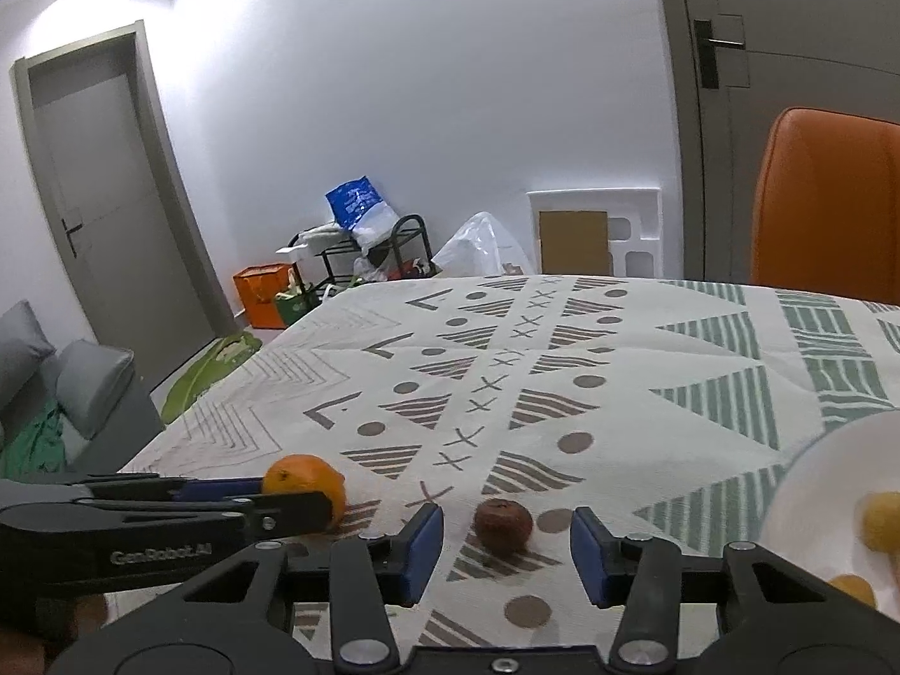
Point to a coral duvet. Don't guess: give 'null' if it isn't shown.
null

Where in the image can you see a small dark brown fruit? Don't guess: give 'null' if it isn't shown.
(503,526)

Point to the white plate, then give the depth in cm. Don't guess: give 'null' if it isn't shown.
(809,484), 16.0 cm

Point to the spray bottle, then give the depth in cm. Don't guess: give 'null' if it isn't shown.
null

